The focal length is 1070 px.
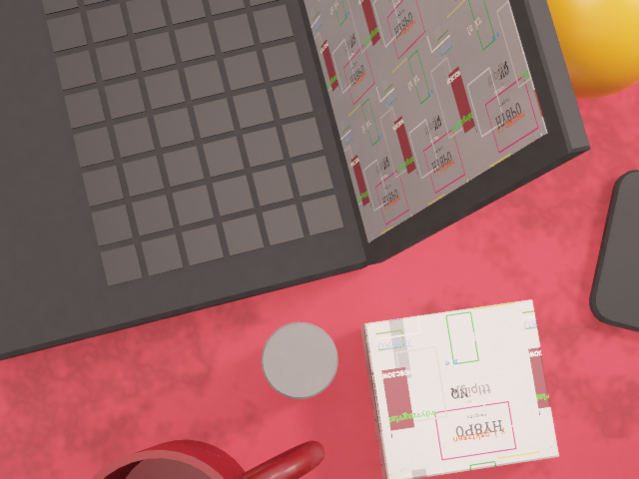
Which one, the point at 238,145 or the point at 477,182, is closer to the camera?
the point at 477,182

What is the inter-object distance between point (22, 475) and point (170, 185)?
14.8 cm

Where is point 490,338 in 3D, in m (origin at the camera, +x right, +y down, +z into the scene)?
(0.076, 0.044, 0.471)

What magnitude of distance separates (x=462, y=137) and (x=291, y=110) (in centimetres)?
13.9

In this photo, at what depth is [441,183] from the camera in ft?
1.323

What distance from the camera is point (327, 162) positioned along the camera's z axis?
0.499m

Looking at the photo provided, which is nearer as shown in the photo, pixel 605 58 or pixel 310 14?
pixel 605 58

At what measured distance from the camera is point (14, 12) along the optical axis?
1.661 feet

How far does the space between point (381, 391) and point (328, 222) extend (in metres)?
0.083

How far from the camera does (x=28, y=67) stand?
502 millimetres

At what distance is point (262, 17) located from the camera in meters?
0.507

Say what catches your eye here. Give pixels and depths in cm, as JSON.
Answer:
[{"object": "cylinder", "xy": [300, 360], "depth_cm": 41.4}, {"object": "box", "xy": [458, 390], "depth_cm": 46.7}]

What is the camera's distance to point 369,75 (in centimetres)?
44.6

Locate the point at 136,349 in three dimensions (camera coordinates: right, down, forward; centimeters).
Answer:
(-8.5, 5.1, 49.6)

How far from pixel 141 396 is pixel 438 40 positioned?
22.0 centimetres

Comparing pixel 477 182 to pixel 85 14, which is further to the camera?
pixel 85 14

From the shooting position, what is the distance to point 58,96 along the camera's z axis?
50.1 centimetres

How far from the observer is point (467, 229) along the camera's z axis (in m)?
0.508
